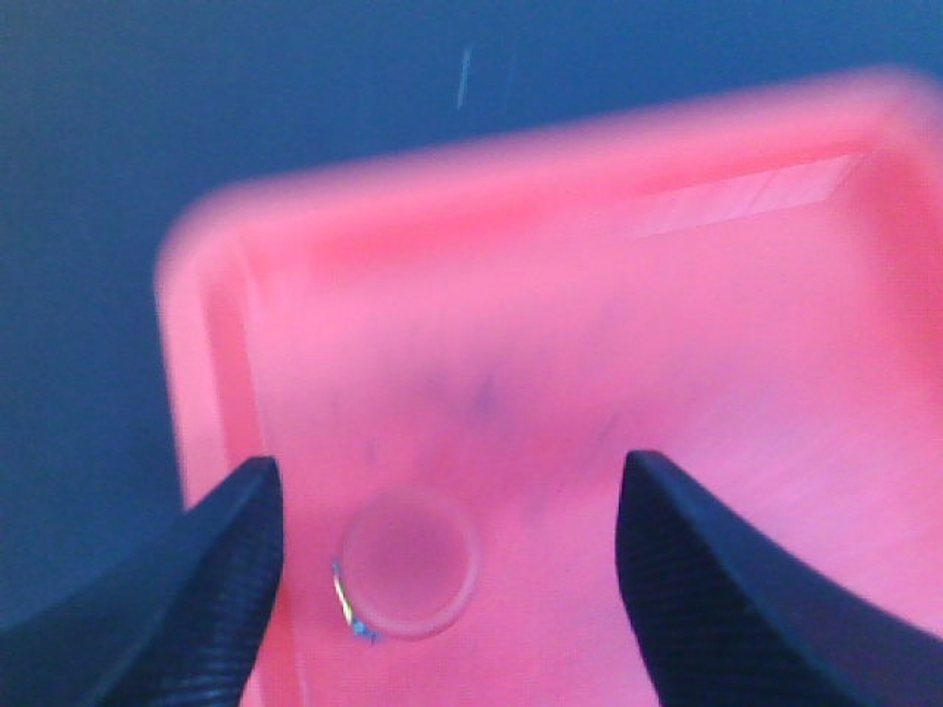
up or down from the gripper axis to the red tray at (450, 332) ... down
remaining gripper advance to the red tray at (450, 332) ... 183 mm
